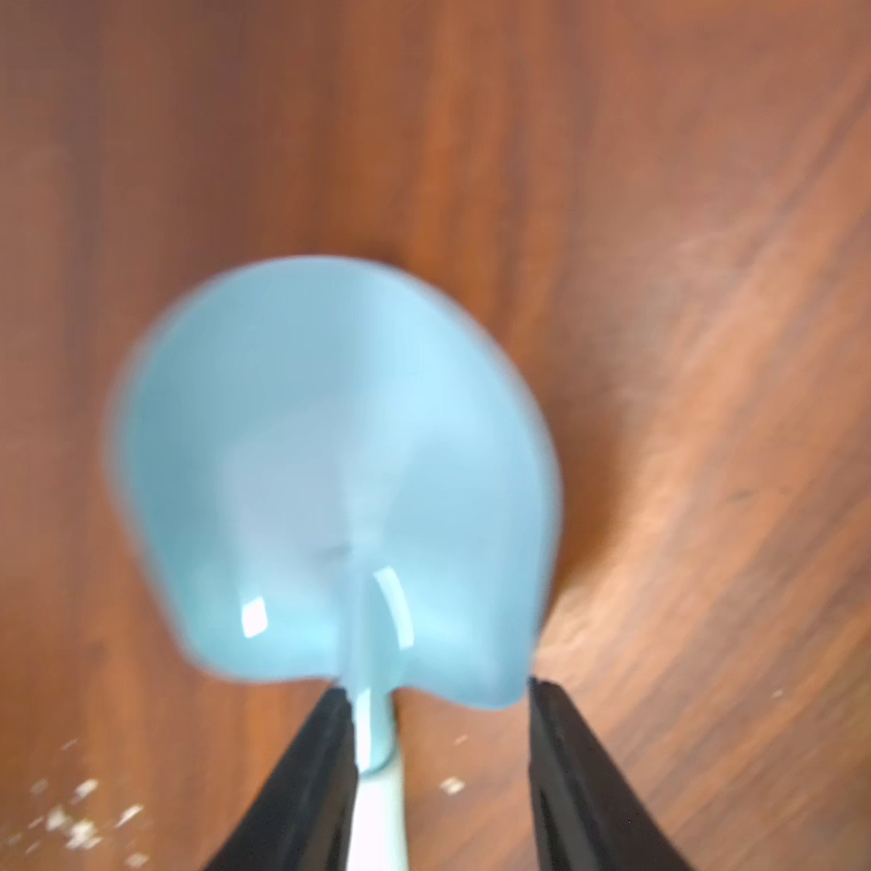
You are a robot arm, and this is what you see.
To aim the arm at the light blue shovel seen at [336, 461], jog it 2 centimetres left and 4 centimetres up.
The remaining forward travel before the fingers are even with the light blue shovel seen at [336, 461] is 3 centimetres.
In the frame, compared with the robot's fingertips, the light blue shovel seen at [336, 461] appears higher.
